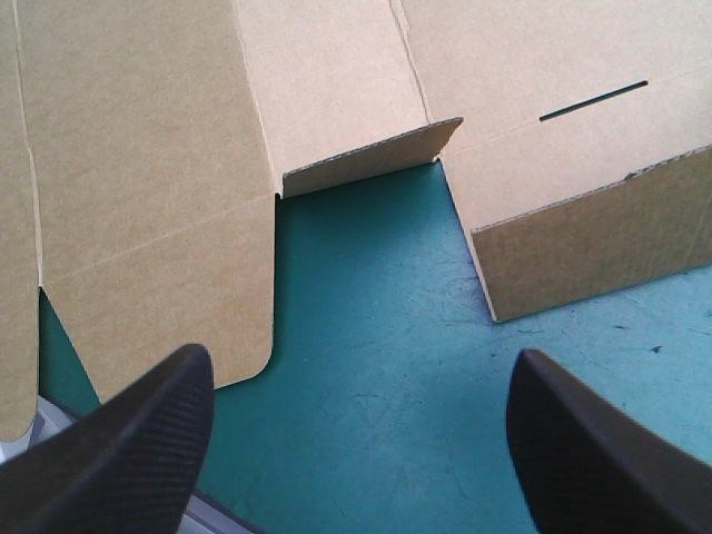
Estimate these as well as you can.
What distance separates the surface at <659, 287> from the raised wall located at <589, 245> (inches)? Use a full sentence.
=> distance from the surface at <659, 287> to the raised wall located at <589, 245> is roughly 2.7 inches
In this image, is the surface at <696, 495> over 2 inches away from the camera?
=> yes
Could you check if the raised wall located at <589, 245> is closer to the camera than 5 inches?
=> no
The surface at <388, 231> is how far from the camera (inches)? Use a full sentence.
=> From where the picture was taken, the surface at <388, 231> is about 12.9 inches away.
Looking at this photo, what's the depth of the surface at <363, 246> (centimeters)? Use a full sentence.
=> Seen from the camera, the surface at <363, 246> lies at a depth of 32.9 centimeters.
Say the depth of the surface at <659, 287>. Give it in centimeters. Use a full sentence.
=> The estimated depth of the surface at <659, 287> from the camera is 28.8 centimeters.
